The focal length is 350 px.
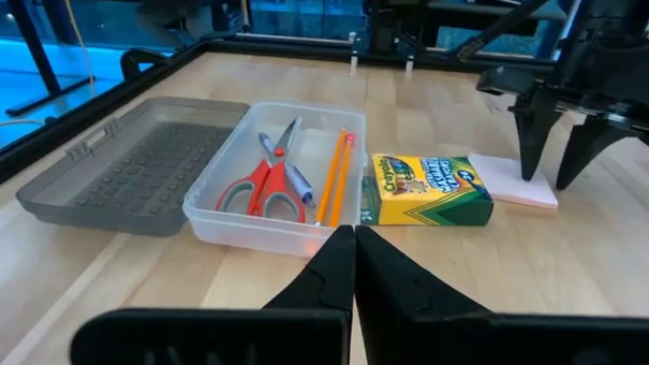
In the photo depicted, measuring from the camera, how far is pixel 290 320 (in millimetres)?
35

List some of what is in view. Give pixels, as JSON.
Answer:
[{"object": "clear case", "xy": [263, 233]}]

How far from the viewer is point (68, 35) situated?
3183mm

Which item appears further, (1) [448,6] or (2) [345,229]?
(1) [448,6]

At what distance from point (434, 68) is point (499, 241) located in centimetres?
49.0

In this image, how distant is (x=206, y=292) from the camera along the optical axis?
23.7cm

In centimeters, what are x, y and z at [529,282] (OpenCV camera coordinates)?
(15.3, 7.5, 25.8)

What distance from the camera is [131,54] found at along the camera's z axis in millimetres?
586

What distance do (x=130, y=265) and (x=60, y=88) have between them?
136.04 inches

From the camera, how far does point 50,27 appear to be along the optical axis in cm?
314.7

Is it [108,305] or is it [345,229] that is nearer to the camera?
[345,229]

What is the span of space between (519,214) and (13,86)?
389.6 cm

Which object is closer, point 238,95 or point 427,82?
point 238,95

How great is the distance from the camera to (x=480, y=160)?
397mm

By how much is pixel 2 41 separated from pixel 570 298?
471.3 centimetres

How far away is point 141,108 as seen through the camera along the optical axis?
43.7 centimetres

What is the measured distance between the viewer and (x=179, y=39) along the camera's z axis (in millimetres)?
2872

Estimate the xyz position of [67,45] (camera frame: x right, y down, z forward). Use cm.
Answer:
(-248.8, -132.1, 329.7)
